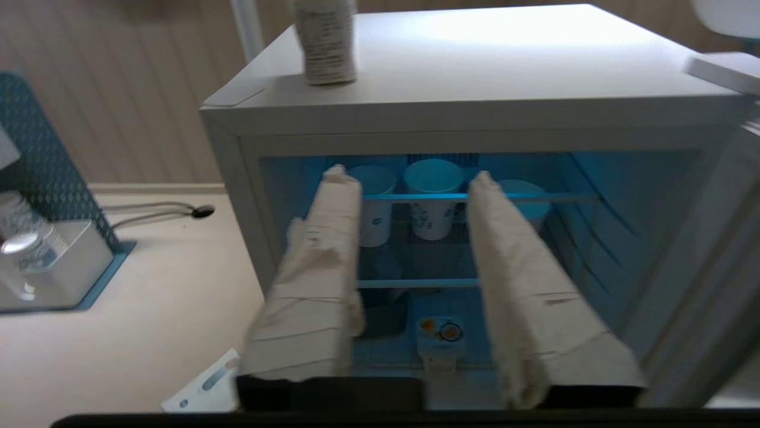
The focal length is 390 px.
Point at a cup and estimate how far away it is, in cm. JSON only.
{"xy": [440, 345], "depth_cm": 50.1}
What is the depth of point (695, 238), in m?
0.265
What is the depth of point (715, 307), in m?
0.262
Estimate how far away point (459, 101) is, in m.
0.242
